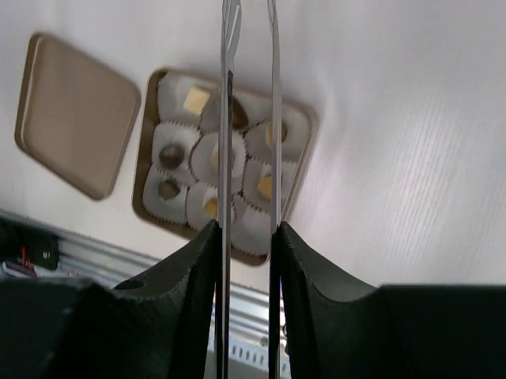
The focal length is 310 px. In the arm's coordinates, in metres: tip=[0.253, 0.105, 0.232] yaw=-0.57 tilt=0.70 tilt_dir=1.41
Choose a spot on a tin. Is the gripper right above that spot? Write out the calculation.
Tin: pixel (146, 142)
Going straight down, the gripper lands at: (313, 161)
Error right in the picture ~ -0.193 m
Error up in the picture ~ 0.018 m
Picture right, in the arm's axes = (cos(yaw), sin(yaw)) = (cos(-0.57), sin(-0.57)) = (0.842, -0.540)
Picture up, in the arm's axes = (-sin(yaw), cos(yaw)) = (0.540, 0.842)
Move = error right * picture right + error up * picture up = -0.193 * (0.842, -0.540) + 0.018 * (0.540, 0.842) = (-0.153, 0.119) m
New position = tip + move = (0.253, 0.105) + (-0.153, 0.119) = (0.100, 0.224) m
Distance to move = sqrt((-0.153)**2 + 0.119**2) = 0.194 m
Lined up (within 0.02 m)? 0.194 >= 0.02, so no
